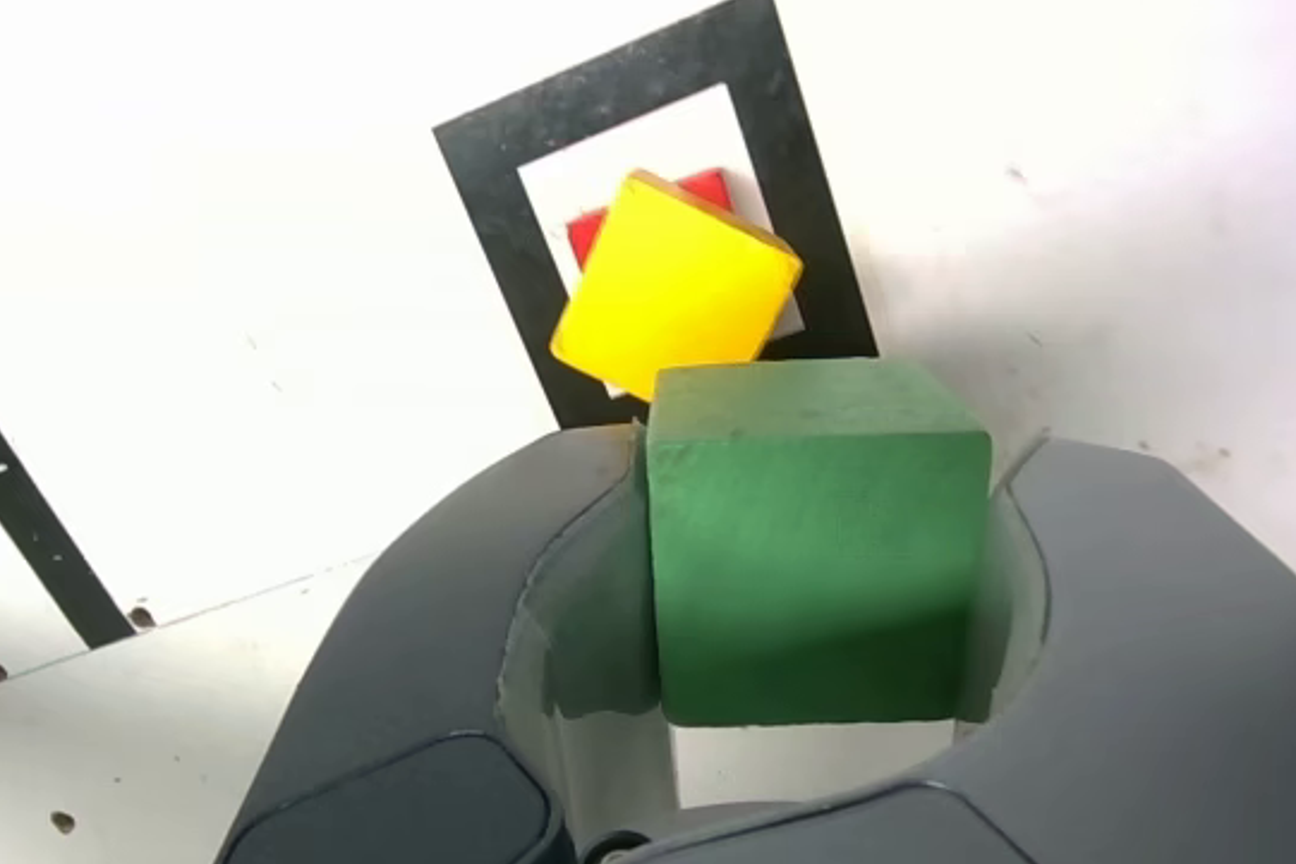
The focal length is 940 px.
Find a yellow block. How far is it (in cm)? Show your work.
Location: (688, 283)
Endpoints: (633, 393), (720, 209)
Span in the image = √((720 - 633)² + (393 - 209)²) = 204 px
Actual span ≈ 4.3 cm
Depth = focal length × actual span / span in the image = 940 × 4.3 / 204 = 19.8 cm
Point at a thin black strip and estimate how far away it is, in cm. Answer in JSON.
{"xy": [53, 544], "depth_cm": 31.3}
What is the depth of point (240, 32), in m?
0.251
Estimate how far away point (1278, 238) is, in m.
0.258
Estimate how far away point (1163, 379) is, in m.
0.275
